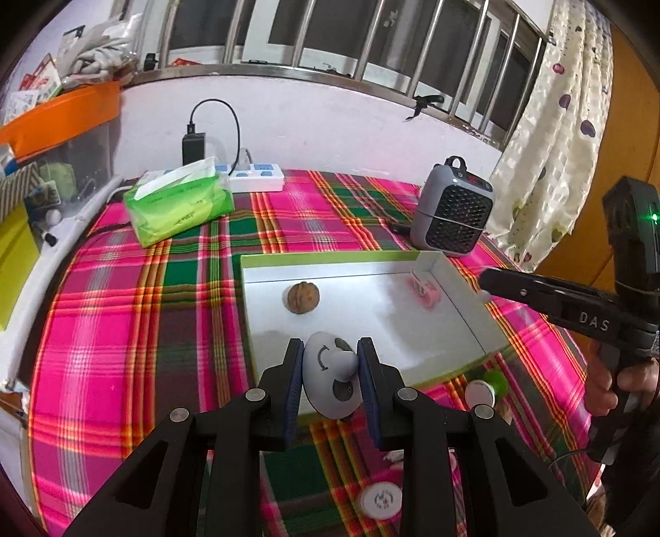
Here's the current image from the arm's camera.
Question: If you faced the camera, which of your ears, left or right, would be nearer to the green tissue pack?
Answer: right

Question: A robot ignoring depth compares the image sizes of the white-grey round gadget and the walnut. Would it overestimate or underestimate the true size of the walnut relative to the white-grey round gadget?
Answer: underestimate

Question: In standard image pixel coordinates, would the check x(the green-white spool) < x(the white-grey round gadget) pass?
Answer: no

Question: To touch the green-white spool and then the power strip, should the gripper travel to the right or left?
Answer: left

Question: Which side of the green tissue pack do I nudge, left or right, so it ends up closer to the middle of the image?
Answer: left

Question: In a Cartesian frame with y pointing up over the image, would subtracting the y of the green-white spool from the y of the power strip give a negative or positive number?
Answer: positive

